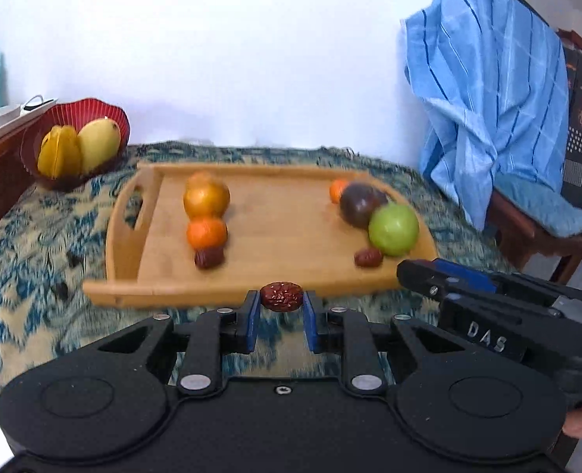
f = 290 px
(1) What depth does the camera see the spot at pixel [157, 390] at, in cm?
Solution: It's about 5.3 cm away.
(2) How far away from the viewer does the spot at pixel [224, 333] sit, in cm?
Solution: Maybe 9.4 cm.
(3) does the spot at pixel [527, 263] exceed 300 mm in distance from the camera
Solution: Yes.
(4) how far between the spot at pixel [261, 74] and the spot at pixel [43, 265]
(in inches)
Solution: About 22.8 in, straight-line.
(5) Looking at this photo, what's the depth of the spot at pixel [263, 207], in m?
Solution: 0.369 m from the camera.
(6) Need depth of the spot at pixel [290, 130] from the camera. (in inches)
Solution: It's 27.1 in away.
